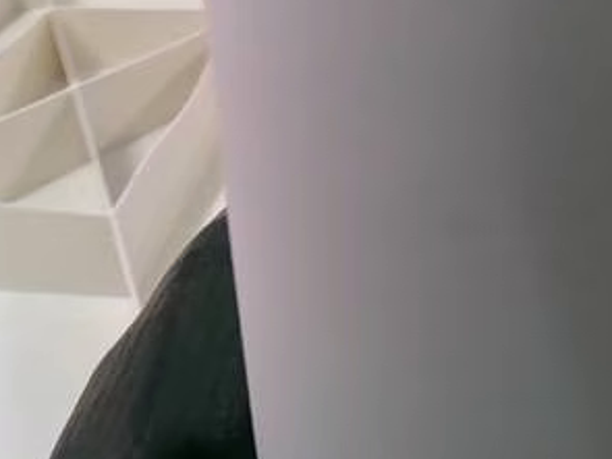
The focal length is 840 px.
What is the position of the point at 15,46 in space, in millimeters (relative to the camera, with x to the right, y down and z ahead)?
(-138, -88, 410)

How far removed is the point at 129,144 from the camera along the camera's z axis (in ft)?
1.159

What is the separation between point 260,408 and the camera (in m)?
0.061

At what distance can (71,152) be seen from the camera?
1.135 ft

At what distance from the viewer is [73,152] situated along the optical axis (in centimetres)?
34.7

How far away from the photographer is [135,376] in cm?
6.6

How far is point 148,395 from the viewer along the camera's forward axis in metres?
0.064

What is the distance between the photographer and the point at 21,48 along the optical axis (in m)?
0.412

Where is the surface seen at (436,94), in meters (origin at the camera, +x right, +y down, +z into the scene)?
(0.008, -0.008, 0.051)

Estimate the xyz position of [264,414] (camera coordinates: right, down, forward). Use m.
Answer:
(-0.003, 0.013, 0.061)

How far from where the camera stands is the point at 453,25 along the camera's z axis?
1.90 inches

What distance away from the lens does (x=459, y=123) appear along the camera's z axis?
0.051 m
